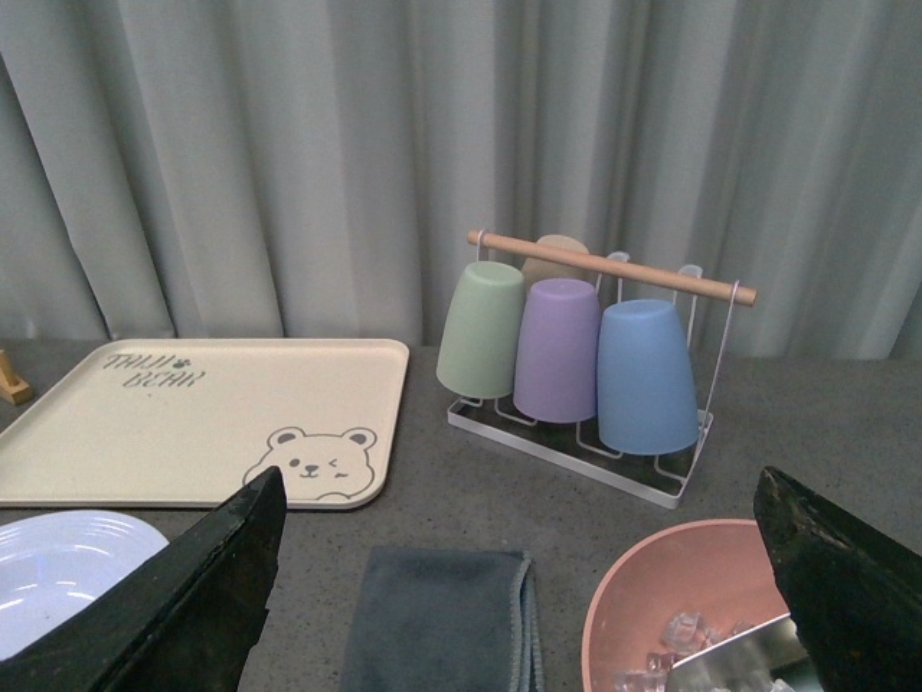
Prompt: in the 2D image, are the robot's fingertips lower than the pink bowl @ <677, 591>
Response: no

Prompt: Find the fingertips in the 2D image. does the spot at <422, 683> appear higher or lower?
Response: lower

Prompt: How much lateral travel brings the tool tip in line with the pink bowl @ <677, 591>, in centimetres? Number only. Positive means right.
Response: 12.1

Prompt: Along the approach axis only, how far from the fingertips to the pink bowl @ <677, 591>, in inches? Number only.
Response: 5.9

